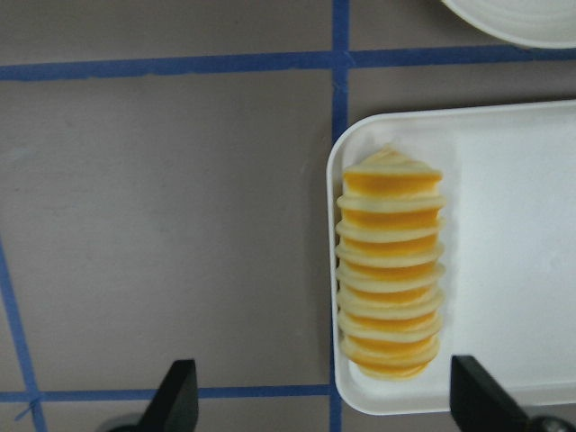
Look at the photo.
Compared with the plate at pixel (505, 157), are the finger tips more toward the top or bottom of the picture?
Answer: bottom
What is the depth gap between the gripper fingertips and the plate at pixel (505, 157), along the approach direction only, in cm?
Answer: 11.5 centimetres
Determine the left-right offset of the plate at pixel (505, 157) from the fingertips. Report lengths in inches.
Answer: 4.9 inches right
